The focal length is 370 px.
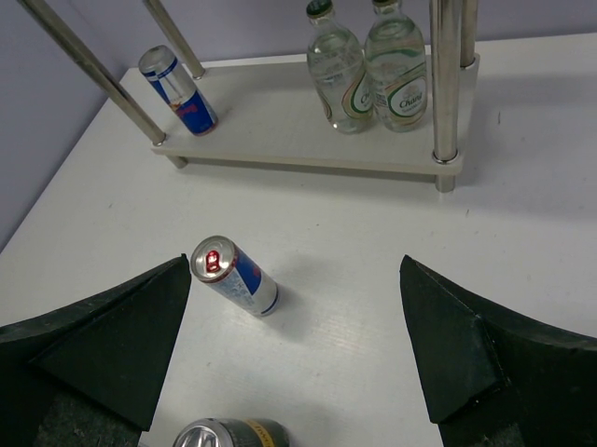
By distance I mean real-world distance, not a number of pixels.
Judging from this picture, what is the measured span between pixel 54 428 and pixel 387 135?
1.473 feet

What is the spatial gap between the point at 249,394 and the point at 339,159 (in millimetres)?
307

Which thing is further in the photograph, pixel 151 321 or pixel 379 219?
pixel 379 219

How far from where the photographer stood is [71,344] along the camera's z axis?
7.6 centimetres

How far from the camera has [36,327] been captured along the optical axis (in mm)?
77

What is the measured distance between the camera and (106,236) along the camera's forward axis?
641 mm

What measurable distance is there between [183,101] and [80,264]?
34.0cm

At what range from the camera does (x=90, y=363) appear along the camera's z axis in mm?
83

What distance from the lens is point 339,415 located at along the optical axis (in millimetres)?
387

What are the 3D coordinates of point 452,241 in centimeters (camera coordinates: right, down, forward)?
(17.6, 2.4, 43.9)

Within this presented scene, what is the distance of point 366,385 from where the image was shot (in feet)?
1.292

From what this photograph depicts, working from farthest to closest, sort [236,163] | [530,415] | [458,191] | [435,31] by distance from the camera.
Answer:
[236,163], [458,191], [435,31], [530,415]

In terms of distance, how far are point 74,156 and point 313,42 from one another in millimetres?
662

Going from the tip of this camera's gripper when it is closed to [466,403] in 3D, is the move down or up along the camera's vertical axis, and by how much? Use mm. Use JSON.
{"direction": "down", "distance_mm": 24}

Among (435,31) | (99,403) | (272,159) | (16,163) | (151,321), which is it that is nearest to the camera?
(99,403)

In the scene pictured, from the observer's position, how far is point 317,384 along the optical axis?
410 mm

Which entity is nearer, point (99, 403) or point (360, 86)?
point (99, 403)

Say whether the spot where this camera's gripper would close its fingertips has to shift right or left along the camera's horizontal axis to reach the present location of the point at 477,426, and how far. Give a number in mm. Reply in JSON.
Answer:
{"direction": "right", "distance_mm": 44}

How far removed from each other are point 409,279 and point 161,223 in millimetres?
556

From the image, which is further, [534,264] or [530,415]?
[534,264]

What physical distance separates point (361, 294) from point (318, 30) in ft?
0.991

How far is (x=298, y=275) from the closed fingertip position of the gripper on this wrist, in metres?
0.339

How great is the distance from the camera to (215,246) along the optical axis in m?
0.381

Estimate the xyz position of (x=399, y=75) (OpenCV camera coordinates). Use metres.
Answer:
(0.100, -0.156, 0.389)

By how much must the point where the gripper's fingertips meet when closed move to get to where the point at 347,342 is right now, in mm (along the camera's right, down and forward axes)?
(53, 120, 273)

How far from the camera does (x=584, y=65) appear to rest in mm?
505

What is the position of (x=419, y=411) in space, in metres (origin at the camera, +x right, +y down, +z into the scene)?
(0.114, 0.191, 0.366)
